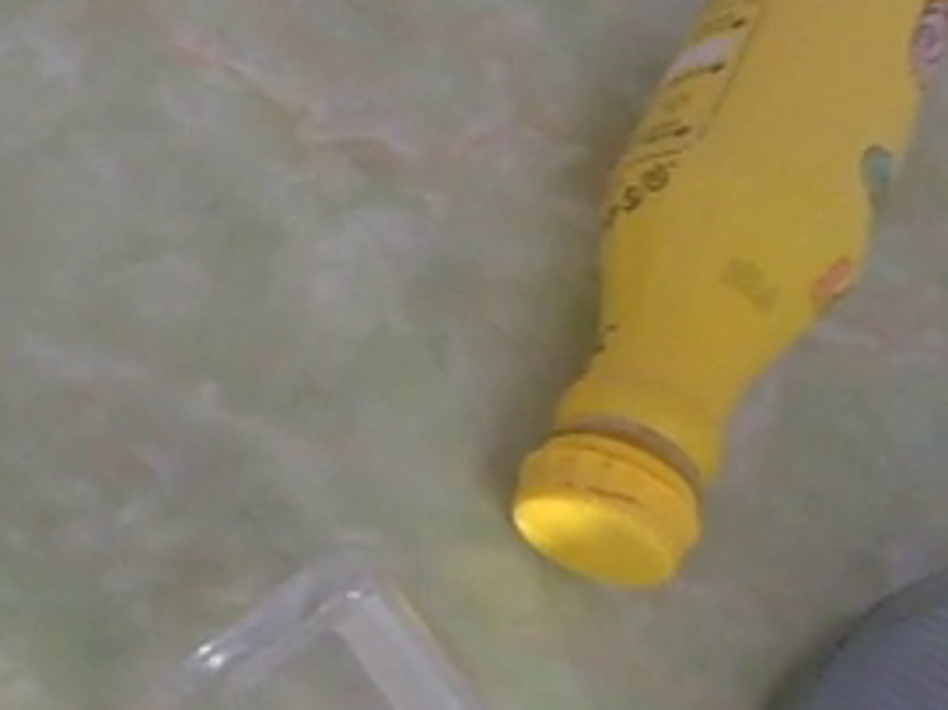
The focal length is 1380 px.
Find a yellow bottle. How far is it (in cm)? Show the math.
Position in the image: (753, 173)
Edge pixels: (623, 154), (856, 274)
Size in the image = √((856 − 623)² + (274 − 154)²) = 262 px
Actual size ≈ 6.5 cm
Distance from the camera = focal length × actual size / size in the image = 1380 × 6.5 / 262 = 34.2 cm
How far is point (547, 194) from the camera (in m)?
0.388
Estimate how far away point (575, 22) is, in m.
0.413
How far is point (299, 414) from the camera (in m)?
0.339
